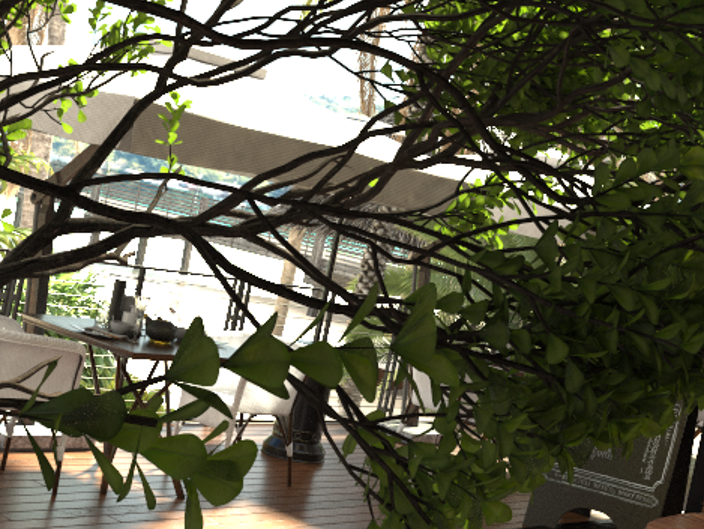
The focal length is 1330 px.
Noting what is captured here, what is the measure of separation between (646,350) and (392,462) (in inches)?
8.1

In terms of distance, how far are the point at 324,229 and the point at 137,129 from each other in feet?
66.5

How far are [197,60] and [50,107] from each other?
117 centimetres

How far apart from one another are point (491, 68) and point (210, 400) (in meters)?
1.38

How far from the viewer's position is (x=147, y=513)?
254 inches

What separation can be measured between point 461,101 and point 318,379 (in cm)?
66

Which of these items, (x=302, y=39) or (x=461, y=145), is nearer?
(x=302, y=39)

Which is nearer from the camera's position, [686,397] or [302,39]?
[686,397]

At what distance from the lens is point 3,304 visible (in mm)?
7730

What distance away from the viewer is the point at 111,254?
83.1 inches

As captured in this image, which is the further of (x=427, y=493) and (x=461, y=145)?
(x=461, y=145)

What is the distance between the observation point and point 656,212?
967 mm

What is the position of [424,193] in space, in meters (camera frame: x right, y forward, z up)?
(0.36, 6.63, 0.36)

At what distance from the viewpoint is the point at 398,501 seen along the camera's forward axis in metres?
0.90

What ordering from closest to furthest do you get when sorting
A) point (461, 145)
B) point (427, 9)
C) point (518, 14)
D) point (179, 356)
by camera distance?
point (179, 356) → point (461, 145) → point (427, 9) → point (518, 14)

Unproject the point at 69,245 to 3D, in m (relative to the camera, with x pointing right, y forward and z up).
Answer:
(-11.42, 55.52, 0.76)

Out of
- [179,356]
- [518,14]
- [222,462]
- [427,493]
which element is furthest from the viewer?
[518,14]

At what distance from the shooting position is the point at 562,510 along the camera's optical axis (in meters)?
7.64

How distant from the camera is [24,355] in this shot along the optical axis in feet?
20.1

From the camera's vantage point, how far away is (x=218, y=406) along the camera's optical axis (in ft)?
1.57

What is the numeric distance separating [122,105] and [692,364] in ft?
15.1

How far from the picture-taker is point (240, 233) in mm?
1780

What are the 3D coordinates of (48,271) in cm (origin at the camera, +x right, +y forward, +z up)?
(-44, 197, -1)
